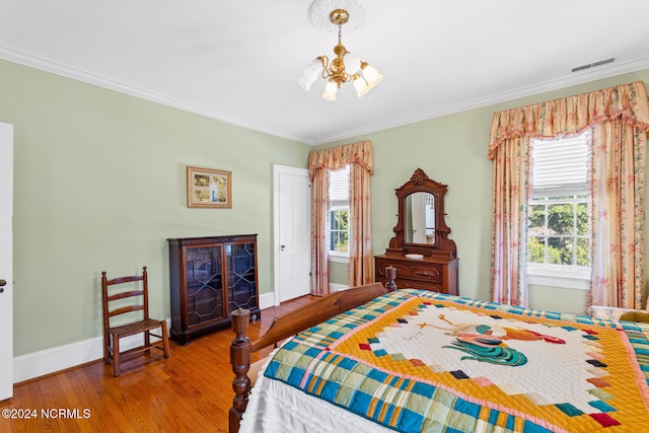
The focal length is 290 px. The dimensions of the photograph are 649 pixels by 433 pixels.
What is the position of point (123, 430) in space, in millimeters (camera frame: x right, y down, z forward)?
(-1266, 1346, 1853)

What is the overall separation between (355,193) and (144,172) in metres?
2.71

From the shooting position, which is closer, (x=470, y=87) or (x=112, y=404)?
(x=112, y=404)

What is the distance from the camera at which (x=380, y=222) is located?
4.24 meters

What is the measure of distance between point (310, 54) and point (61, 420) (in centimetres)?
317

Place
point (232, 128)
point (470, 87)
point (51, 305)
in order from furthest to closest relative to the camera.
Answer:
point (232, 128), point (470, 87), point (51, 305)

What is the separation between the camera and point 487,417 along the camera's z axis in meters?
0.89

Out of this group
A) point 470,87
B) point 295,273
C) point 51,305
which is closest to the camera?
point 51,305

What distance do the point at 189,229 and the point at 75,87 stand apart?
169cm

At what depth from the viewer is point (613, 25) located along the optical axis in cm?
209

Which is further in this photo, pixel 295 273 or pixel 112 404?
pixel 295 273

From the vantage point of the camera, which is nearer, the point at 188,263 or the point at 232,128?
the point at 188,263

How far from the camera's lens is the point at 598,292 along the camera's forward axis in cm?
270

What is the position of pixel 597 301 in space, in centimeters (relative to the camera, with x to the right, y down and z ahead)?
(252, 78, 271)

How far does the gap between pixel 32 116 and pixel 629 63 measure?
16.8 ft

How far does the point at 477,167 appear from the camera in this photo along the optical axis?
342 centimetres

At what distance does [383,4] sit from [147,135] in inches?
104

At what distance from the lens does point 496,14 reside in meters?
1.97

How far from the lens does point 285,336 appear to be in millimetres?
1578

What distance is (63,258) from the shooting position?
2.60 meters

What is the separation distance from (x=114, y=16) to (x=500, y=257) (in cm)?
392

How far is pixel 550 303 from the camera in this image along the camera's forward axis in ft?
9.81

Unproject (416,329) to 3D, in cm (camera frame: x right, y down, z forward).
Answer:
(49, 60, 156)
